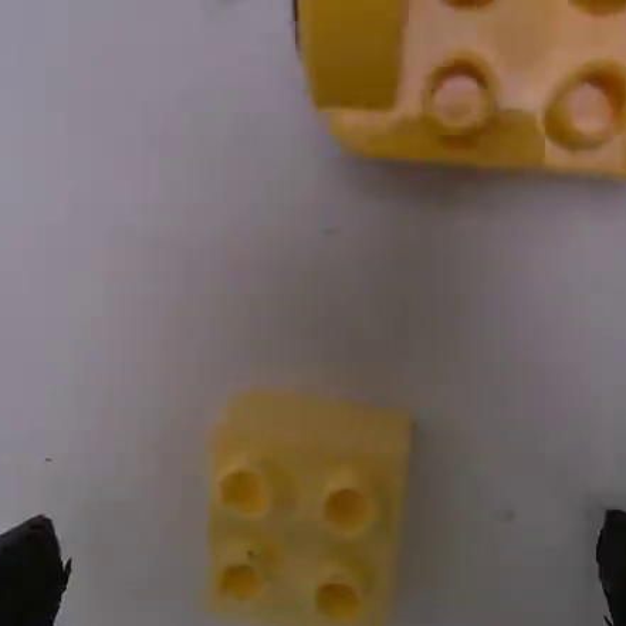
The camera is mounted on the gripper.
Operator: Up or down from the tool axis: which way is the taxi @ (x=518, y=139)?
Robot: up
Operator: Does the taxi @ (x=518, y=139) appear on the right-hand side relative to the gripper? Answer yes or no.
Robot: yes
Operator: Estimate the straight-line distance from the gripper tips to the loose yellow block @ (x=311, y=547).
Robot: 0.7cm
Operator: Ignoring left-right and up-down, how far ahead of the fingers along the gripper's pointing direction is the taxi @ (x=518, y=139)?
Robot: 0.5cm
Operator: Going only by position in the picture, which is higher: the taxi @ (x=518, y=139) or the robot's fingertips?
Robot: the taxi @ (x=518, y=139)
